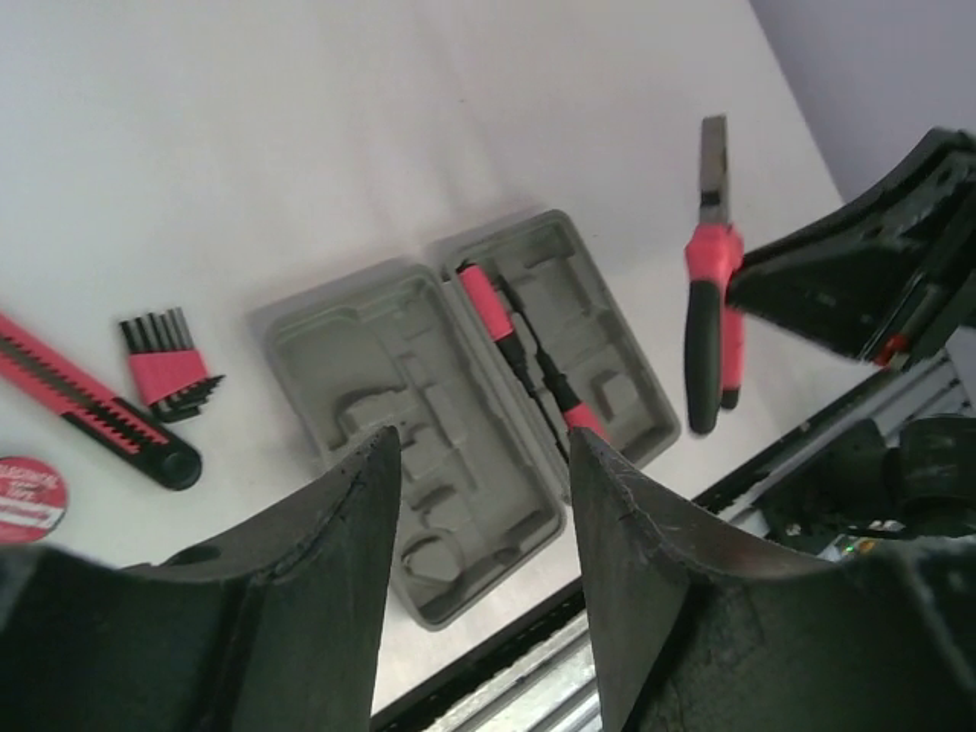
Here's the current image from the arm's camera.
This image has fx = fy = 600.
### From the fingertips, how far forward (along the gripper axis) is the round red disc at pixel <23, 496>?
~0.05 m

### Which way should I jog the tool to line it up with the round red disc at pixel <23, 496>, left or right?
left

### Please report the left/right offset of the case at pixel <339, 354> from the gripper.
left by 0.09 m

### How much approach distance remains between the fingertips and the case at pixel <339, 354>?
~0.16 m

